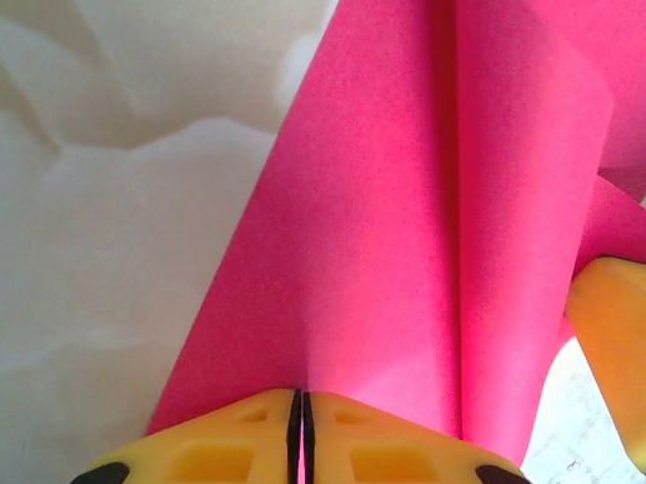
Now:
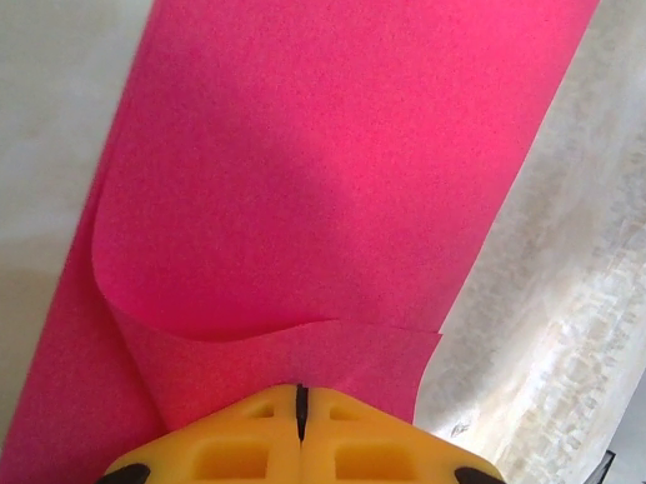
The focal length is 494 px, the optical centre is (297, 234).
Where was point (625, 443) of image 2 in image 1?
out of view
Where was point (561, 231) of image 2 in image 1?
out of view
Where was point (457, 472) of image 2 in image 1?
on the gripper
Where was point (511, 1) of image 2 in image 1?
out of view
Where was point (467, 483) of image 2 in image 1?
on the gripper
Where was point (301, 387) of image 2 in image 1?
on the gripper
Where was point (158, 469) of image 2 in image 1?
on the gripper
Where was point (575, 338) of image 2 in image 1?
out of view
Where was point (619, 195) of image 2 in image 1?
out of view
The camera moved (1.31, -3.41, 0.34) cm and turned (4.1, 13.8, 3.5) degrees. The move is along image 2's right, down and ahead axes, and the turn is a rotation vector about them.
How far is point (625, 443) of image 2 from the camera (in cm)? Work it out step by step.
Same point in image 1: out of view, so can't triangulate
Estimated depth ≈ 57.2 cm
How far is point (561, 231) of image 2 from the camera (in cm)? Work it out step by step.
Same point in image 1: out of view, so can't triangulate
Estimated depth ≈ 16.8 cm
